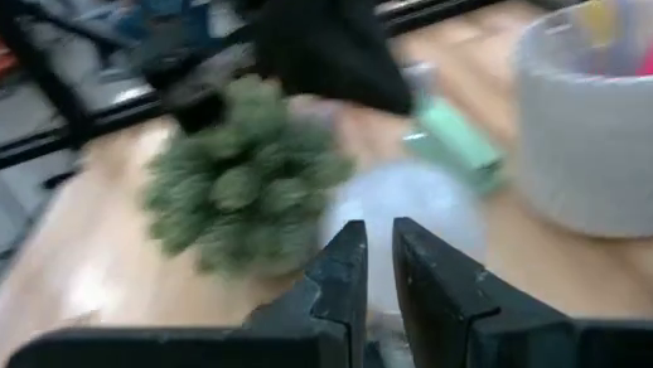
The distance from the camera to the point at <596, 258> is 10 in.
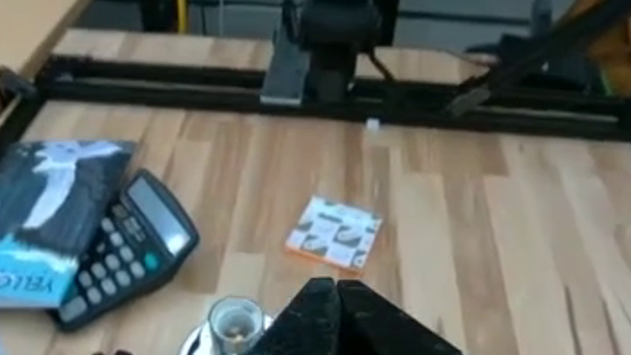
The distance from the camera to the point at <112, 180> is 22 in.
